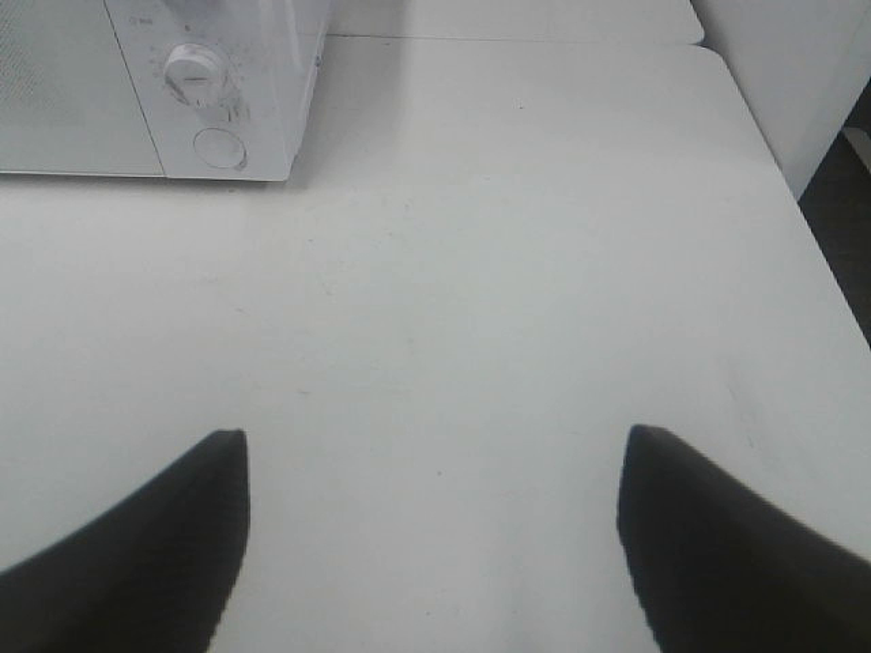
Prompt: How far is the round white dial from where the picture was taken?
Options: 427 mm | 742 mm
Response: 427 mm

Prompt: distance from the button located at (219,148) to the round white dial located at (195,68)?
Options: 26 mm | 75 mm | 44 mm
Response: 75 mm

Prompt: Grasp planning: width of the button located at (219,148)?
Options: 130 mm | 249 mm | 35 mm | 67 mm
Response: 35 mm

Prompt: Looking at this photo, what's the depth of the button located at (219,148)?
Options: 493 mm | 346 mm
Response: 493 mm

